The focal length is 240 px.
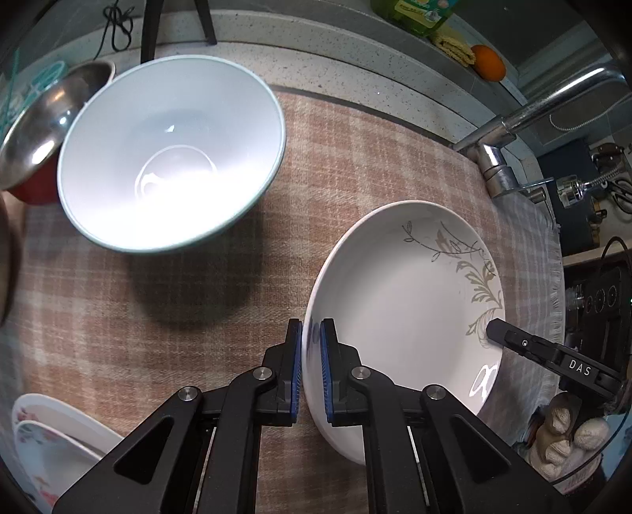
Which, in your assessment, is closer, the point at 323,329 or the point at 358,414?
the point at 358,414

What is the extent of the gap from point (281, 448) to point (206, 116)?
20.6cm

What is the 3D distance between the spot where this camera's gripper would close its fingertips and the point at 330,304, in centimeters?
1.6

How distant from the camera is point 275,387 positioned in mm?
73

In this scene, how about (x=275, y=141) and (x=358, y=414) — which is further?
(x=275, y=141)

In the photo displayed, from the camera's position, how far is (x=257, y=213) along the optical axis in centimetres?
14.4

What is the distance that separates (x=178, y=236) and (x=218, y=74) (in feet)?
0.299

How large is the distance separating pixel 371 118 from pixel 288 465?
288mm

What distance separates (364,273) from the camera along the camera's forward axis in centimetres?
14.7

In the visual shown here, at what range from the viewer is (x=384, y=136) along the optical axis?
0.630ft

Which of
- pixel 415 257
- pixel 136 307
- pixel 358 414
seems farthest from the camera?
pixel 415 257

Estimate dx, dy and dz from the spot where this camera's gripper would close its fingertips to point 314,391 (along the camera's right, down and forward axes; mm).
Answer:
(1, 29, -22)

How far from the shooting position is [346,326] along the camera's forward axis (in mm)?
141

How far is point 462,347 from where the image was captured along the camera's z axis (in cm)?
16.9

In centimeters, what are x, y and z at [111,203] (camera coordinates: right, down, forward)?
(-9.0, -2.6, 7.9)

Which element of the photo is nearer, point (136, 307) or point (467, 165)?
point (136, 307)

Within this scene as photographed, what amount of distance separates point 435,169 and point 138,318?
27.2 cm

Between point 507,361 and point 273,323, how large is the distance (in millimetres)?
295

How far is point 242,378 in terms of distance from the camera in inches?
2.82

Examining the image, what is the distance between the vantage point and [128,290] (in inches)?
4.39

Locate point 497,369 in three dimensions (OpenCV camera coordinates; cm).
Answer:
(15.9, 9.2, 14.7)

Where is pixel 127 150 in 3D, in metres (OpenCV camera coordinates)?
(-0.097, -0.059, 0.090)

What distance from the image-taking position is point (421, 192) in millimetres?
192

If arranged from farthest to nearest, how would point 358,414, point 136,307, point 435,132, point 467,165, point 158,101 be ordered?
point 435,132 → point 467,165 → point 136,307 → point 158,101 → point 358,414

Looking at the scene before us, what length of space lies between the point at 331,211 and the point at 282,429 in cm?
14.8

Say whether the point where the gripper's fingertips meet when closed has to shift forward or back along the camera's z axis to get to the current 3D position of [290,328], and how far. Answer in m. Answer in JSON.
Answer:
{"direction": "back", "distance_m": 0.023}

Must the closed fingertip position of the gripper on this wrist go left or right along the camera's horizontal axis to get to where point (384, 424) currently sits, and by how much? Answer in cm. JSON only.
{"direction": "right", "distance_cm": 2.0}
